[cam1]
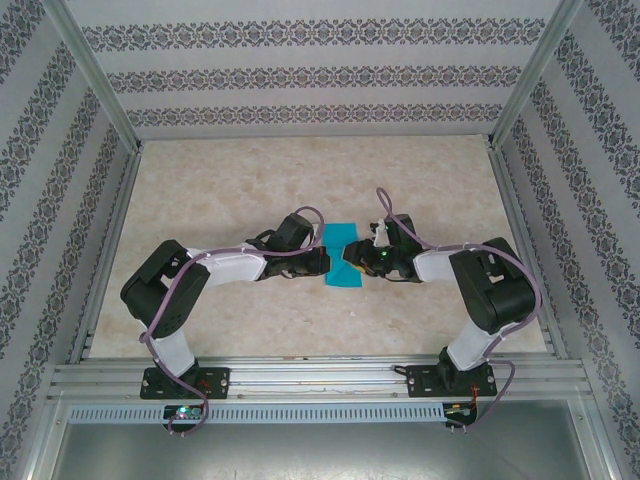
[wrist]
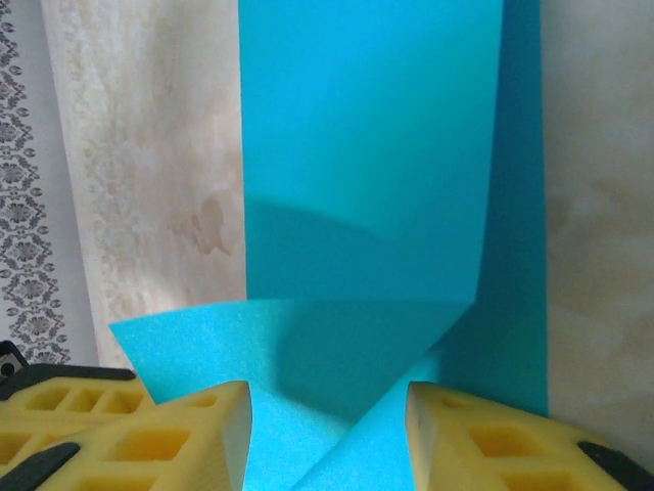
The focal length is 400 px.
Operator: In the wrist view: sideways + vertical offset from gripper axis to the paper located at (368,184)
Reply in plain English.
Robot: In the plane at right angles to the fingers, the tool must move to align with the paper located at (368,184) by 0.9 cm to the right and 4.5 cm up.
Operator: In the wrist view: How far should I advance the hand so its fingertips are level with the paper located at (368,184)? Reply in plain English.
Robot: The along-axis distance from the fingertips to the paper located at (368,184) works out to 2.3 cm.
